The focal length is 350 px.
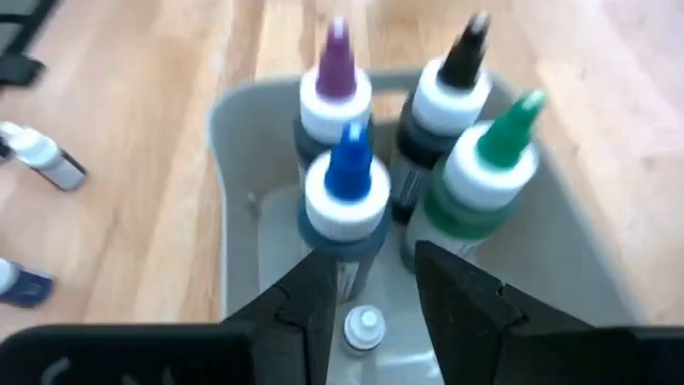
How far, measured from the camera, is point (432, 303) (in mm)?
91

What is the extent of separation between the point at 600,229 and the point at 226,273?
223 millimetres

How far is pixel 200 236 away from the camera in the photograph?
0.204 m

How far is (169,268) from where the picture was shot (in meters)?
0.193

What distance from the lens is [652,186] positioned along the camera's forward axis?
0.234 meters

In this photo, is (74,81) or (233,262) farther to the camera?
(74,81)

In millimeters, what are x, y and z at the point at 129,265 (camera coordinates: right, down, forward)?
(-120, 41, 193)

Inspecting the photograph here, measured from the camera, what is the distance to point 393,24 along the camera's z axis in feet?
1.022

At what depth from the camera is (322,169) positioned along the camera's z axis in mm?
112

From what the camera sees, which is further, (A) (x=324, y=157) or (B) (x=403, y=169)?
(B) (x=403, y=169)

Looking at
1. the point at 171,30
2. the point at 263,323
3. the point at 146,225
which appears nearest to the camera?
the point at 263,323

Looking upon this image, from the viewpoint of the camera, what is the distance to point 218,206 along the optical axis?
0.703 ft

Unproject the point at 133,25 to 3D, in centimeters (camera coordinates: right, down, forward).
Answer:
(-18.3, -14.6, 29.8)

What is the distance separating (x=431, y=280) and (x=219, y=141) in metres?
0.107

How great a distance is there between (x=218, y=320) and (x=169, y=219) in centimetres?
7.0

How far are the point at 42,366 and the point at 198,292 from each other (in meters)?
0.162

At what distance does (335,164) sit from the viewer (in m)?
0.098
